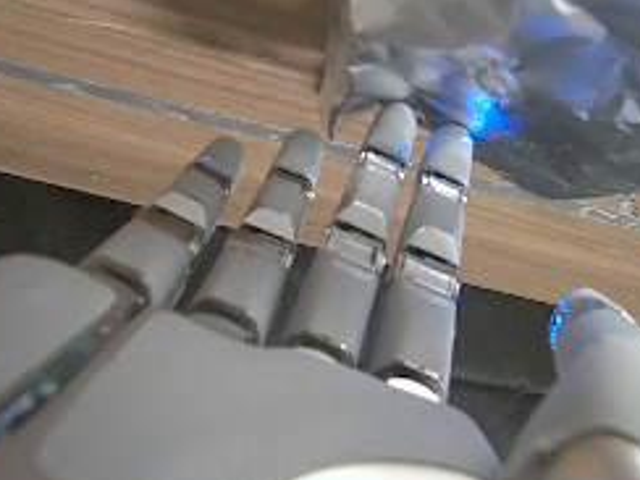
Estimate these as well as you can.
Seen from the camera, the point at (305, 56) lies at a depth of 20.4 cm.
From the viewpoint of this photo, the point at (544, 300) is 52.8 cm away.
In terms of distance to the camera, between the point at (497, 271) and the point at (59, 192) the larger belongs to the point at (59, 192).
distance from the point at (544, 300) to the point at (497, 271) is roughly 9.3 cm
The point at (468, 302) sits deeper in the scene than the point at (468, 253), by 11.3 cm.
